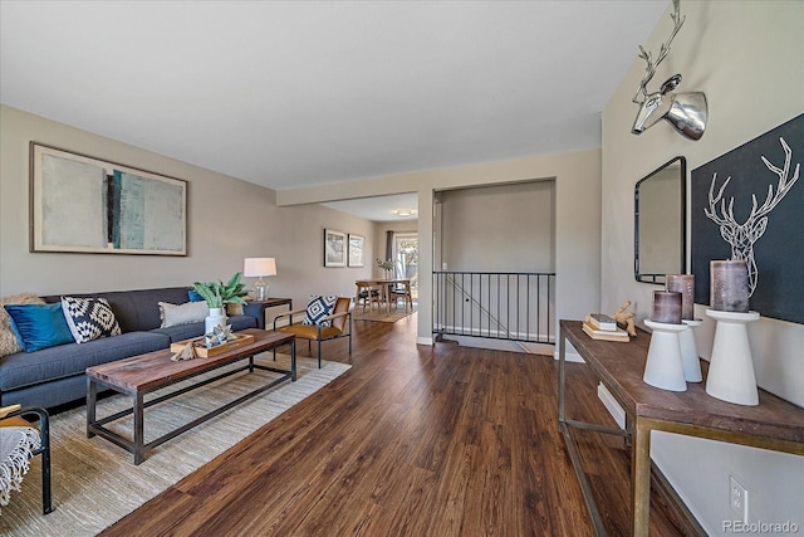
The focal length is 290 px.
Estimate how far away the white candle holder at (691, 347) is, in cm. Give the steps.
Edge pixels: (690, 320), (690, 382)
Physical size ≈ 21.4 cm
Apparent size = 382 - 320 = 62 px
Depth = focal length × physical size / apparent size = 290 × 21.4 / 62 = 100.1 cm
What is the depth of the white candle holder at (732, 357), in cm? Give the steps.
Edge pixels: (732, 312), (732, 403)
Physical size ≈ 25.7 cm
Apparent size = 403 - 312 = 91 px
Depth = focal length × physical size / apparent size = 290 × 25.7 / 91 = 81.9 cm
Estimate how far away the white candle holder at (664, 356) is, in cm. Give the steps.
Edge pixels: (667, 323), (665, 390)
Physical size ≈ 21.0 cm
Apparent size = √((667 - 665)² + (390 - 323)²) = 67 px
Depth = focal length × physical size / apparent size = 290 × 21.0 / 67 = 90.9 cm
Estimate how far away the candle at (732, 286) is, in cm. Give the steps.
Edge pixels: (729, 260), (729, 312)
Physical size ≈ 15.4 cm
Apparent size = 312 - 260 = 52 px
Depth = focal length × physical size / apparent size = 290 × 15.4 / 52 = 85.9 cm
